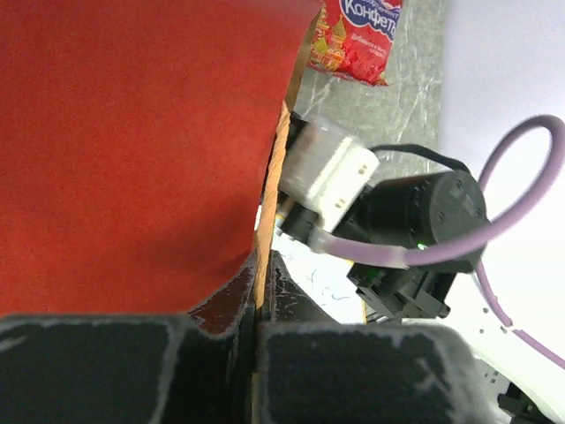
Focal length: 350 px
Of the two, the point at (336,26) and the point at (383,311), the farther is the point at (336,26).
In this image, the depth of the point at (483,25) is roughly 73.5 cm.
Out of the point at (444,100) and the point at (391,310), closest to the camera is the point at (391,310).
From the lens, the point at (541,308) is about 72.1 cm away.
In camera coordinates, the point at (415,301) has a depth of 28.2 cm.
The vector from the point at (541,308) to the point at (415,301) has a length of 63.5 cm.
